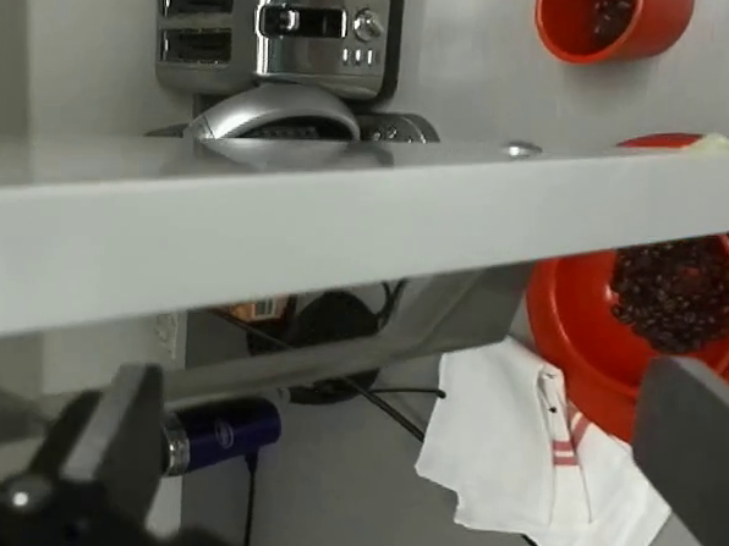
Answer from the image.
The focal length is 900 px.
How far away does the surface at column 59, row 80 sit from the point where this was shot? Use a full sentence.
The depth of the surface at column 59, row 80 is 0.973 m.

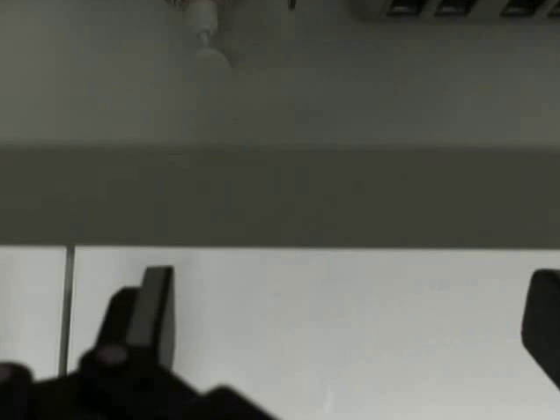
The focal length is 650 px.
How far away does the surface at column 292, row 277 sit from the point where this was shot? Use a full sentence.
The depth of the surface at column 292, row 277 is 0.343 m.

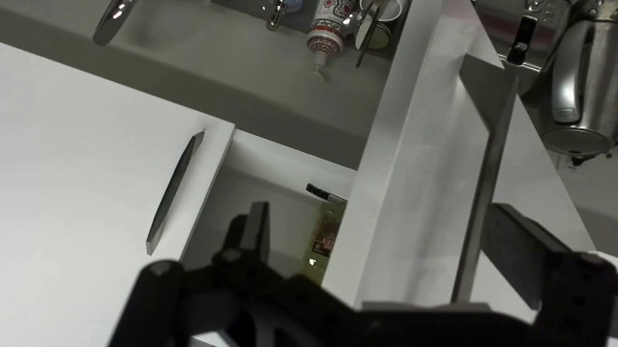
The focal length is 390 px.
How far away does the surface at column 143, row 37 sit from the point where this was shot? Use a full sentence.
The depth of the surface at column 143, row 37 is 0.961 m.

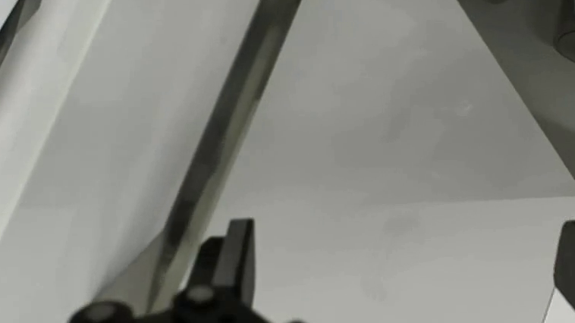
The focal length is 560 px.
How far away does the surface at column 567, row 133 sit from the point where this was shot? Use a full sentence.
The depth of the surface at column 567, row 133 is 0.920 m.

